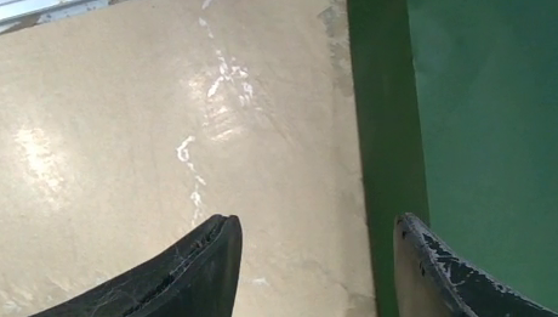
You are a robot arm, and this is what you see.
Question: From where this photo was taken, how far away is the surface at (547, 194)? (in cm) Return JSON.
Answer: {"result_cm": 37.8}

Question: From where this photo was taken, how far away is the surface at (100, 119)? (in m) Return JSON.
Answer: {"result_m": 0.351}

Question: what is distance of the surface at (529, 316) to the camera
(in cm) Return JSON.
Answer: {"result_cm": 7.4}

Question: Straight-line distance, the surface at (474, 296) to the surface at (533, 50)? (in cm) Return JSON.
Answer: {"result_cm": 37.0}

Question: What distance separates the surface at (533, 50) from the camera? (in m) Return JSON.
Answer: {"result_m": 0.394}

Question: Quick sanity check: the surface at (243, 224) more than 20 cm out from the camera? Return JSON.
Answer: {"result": true}

